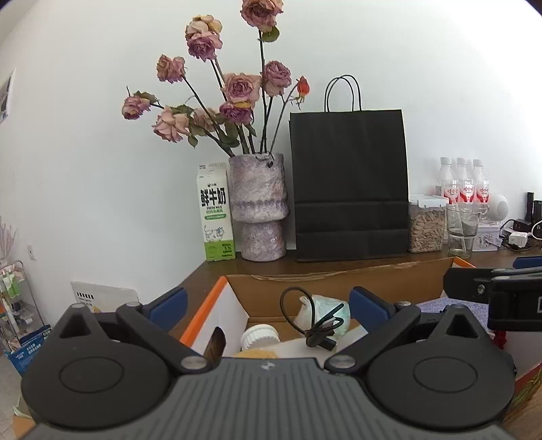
The point at (206,79) sits deeper in the scene than the point at (258,308), by 28.8 centimeters.
The camera sees the point at (318,121) at a depth of 52.0 centimeters.
The distance from the camera to the point at (317,124) is 52.1 centimeters.
The camera is separated from the point at (356,41) by 53.6 centimeters.
